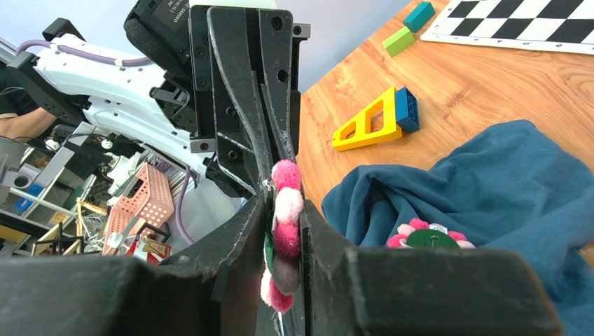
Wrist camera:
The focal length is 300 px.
Estimate how far the spot at (534, 116) lies from the spot at (249, 26) in the physical scene.
33.2 centimetres
For this image, is the spot at (249, 26) less than 10 centimetres away from the camera? True or false?
false
How far is the spot at (241, 269) located from the spot at (452, 66)?
48.4 centimetres
Which sits in front relative to the camera, the spot at (241, 269) or the spot at (121, 170)?
the spot at (241, 269)
Assess if the spot at (534, 116) is at a larger distance from the camera than the spot at (513, 244). True or false?
true
